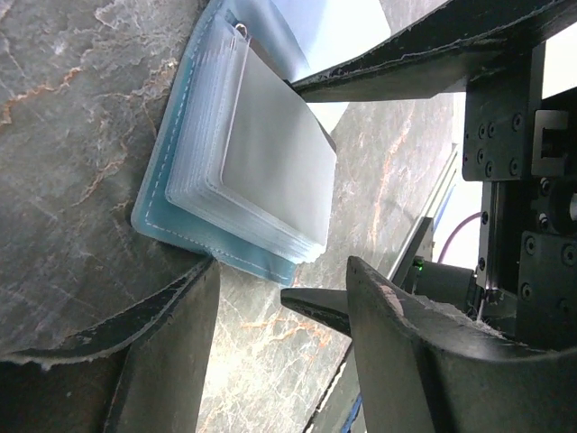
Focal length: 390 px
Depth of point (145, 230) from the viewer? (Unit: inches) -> 4.6 in
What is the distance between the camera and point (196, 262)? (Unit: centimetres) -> 14.5 cm
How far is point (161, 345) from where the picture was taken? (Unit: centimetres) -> 8.4 cm
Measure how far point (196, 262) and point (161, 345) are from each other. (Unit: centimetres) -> 6.2 cm
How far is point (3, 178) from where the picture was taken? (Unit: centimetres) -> 8.7 cm
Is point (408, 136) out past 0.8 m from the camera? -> no
